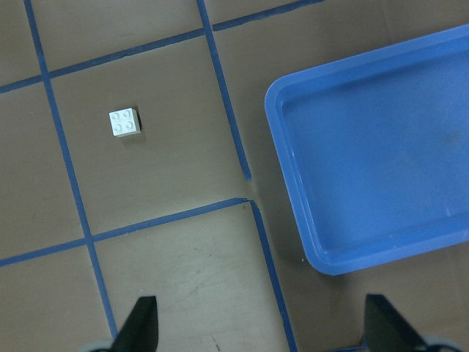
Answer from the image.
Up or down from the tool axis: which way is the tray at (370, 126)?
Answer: up
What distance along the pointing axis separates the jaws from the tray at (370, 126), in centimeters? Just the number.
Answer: 32
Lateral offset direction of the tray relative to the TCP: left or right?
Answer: right
